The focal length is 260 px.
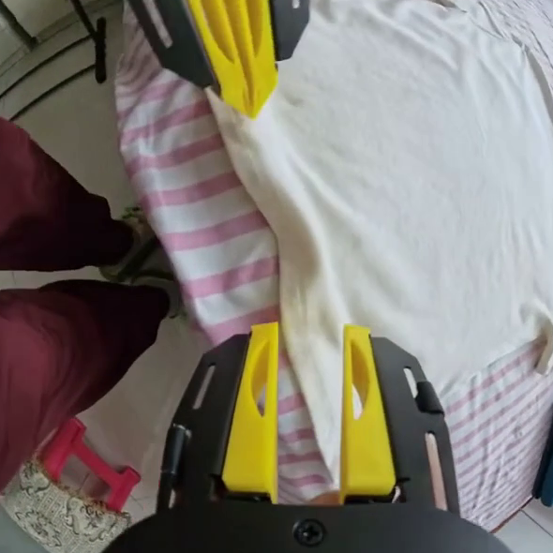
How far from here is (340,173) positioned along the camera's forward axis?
0.692 ft

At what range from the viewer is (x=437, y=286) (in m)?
0.233

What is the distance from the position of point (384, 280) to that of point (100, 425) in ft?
3.642

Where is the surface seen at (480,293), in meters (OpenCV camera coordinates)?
(0.234, 0.010, 0.244)

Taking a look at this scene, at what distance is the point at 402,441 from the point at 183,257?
0.183 metres

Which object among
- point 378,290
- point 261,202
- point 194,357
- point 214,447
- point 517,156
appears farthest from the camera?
point 194,357

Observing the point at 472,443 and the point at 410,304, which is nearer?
the point at 410,304

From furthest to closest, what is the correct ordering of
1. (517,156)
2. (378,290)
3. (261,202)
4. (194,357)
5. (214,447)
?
(194,357)
(517,156)
(378,290)
(261,202)
(214,447)

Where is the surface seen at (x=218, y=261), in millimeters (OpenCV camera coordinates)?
(-44, -12, 199)

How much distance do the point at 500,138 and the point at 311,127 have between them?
0.884 feet

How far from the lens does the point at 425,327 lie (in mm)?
230

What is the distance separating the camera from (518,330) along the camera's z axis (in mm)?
256

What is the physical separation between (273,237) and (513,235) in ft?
1.024

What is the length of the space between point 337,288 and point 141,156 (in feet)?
0.634

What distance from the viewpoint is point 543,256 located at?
0.267m

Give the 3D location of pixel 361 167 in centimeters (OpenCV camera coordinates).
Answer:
(7.0, -9.8, 21.5)

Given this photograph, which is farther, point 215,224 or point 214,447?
point 215,224

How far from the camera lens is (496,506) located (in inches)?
11.12

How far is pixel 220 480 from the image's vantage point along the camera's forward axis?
0.054 m

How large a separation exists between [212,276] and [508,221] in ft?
1.155

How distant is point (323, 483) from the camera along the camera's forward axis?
21.7 centimetres

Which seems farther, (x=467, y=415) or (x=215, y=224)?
(x=467, y=415)

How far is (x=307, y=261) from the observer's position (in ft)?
0.657
